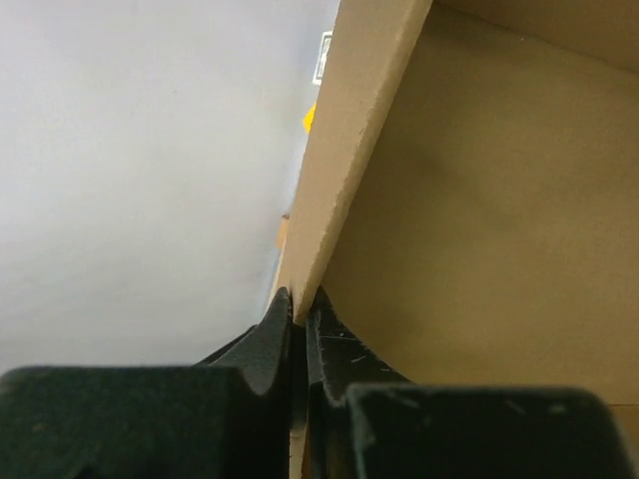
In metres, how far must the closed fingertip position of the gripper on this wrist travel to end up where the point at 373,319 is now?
0.06

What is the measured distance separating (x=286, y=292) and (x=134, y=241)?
0.50 metres

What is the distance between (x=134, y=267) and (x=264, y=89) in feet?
0.99

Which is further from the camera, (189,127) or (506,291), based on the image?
(189,127)

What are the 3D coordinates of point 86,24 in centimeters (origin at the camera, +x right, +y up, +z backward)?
(-24.5, 22.5, -43.8)

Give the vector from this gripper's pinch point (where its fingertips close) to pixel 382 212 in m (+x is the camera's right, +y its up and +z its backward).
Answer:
(0.032, 0.031, -0.030)

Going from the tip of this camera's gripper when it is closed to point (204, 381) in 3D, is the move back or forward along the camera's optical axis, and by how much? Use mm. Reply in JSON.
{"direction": "back", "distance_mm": 116}

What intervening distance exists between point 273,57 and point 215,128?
4.68 inches

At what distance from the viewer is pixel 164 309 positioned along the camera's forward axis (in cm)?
64.5

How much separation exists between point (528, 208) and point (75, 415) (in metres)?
0.20

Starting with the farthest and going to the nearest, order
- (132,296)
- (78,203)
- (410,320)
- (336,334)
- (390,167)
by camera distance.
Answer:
1. (132,296)
2. (78,203)
3. (410,320)
4. (390,167)
5. (336,334)

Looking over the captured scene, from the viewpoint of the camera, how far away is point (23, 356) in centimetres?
56.3

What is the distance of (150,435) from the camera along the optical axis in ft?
0.10

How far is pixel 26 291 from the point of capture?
52.8cm

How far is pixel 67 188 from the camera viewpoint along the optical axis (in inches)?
19.64

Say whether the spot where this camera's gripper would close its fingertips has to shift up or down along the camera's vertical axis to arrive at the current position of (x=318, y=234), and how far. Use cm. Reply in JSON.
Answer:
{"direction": "up", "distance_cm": 2.1}

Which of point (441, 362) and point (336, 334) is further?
point (441, 362)

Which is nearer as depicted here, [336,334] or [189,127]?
[336,334]

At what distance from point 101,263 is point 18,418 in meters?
0.60

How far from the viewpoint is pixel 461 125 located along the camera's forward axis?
17.0cm

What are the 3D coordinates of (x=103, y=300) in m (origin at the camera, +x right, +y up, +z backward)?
(-0.302, -0.085, -0.587)

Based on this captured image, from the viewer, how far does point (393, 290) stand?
197mm

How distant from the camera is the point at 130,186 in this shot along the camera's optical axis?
0.54 metres

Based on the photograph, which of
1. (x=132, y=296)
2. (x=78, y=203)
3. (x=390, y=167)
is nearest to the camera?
(x=390, y=167)

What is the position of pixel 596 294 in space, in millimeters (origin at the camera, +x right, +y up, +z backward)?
(140, -28, -222)

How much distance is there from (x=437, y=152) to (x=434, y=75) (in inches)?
1.15

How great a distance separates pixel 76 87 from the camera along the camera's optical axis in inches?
18.08
